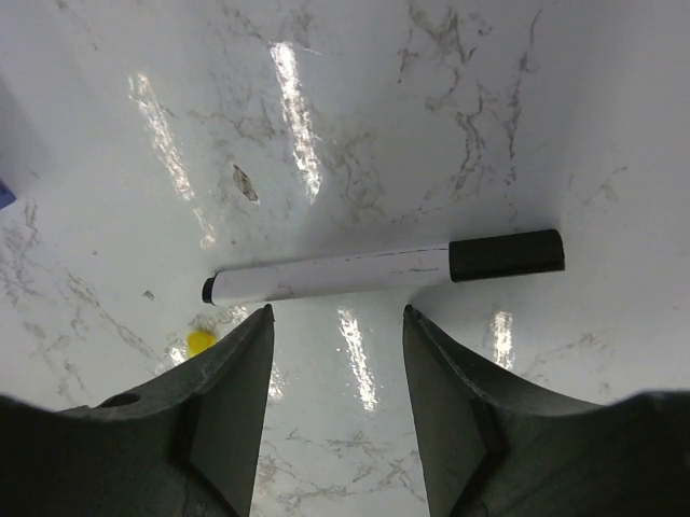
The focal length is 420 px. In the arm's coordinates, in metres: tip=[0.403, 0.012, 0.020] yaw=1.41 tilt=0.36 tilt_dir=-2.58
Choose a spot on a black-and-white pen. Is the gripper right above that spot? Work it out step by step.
Black-and-white pen: at (383, 270)
Spot straight below the gripper: (342, 305)
Offset right in the picture ≈ 0.015 m
Offset up in the picture ≈ 0.020 m
Picture right, in the arm's axes = (cos(yaw), sin(yaw)) = (cos(1.41), sin(1.41)) = (0.160, 0.987)
Picture up, in the arm's axes = (-sin(yaw), cos(yaw)) = (-0.987, 0.160)
Move = offset right * picture right + offset up * picture up = 0.015 * (0.160, 0.987) + 0.020 * (-0.987, 0.160) = (-0.017, 0.018) m
New position = tip + move = (0.403, 0.012) + (-0.017, 0.018) = (0.386, 0.030) m
Distance to move = sqrt((-0.017)^2 + 0.018^2) = 0.025 m
Lined up (within 0.02 m)? 0.025 >= 0.02, so no
